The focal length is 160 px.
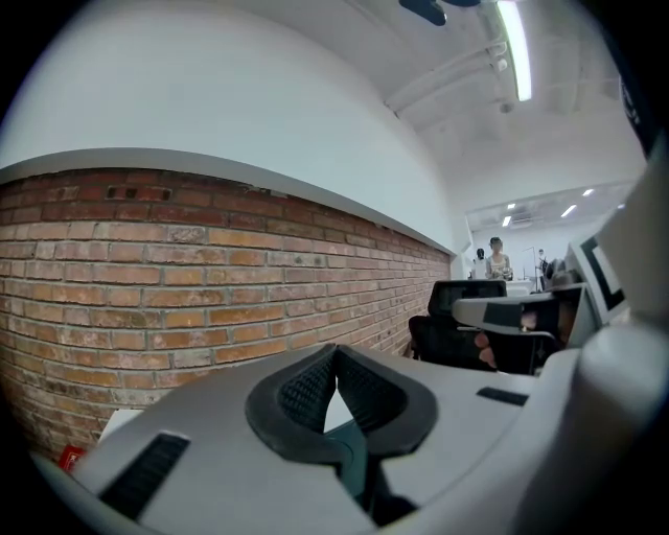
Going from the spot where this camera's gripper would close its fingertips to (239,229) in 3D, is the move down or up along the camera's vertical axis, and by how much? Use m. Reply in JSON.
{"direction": "up", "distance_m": 0.175}

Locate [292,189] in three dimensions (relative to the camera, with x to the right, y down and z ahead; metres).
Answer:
(-0.143, -0.265, 0.493)

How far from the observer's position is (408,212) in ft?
3.074

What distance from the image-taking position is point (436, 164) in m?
2.138

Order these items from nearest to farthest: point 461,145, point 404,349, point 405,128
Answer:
point 404,349
point 405,128
point 461,145

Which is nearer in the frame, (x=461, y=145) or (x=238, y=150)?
(x=238, y=150)

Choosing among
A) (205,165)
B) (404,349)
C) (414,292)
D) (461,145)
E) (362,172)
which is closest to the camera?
(205,165)

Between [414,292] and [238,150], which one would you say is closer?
[238,150]

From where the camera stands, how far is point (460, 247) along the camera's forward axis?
2205mm

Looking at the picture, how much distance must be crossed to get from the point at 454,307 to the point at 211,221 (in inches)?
23.05

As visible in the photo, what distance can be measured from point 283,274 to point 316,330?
25.3 centimetres

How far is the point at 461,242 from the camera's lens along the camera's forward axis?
220.1cm

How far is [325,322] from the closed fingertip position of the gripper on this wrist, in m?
0.540

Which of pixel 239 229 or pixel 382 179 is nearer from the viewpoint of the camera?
pixel 239 229

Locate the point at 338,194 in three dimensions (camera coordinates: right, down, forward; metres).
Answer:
(0.014, -0.268, 0.548)

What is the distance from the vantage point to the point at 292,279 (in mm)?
548

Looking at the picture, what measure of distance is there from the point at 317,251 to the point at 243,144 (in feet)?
1.454

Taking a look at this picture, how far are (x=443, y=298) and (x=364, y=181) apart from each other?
2.027ft

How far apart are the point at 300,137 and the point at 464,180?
3185 mm

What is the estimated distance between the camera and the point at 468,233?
2145 millimetres

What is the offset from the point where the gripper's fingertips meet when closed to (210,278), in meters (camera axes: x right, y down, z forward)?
(-0.361, -0.023, 0.273)

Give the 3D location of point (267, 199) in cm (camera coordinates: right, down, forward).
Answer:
(-23.8, -24.4, 50.9)

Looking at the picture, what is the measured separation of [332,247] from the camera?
683 mm

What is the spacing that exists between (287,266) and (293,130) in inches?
19.50

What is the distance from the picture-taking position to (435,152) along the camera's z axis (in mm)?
2079

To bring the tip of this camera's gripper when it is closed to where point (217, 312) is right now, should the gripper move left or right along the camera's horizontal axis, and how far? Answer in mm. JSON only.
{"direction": "left", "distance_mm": 343}

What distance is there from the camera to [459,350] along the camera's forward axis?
1.779ft
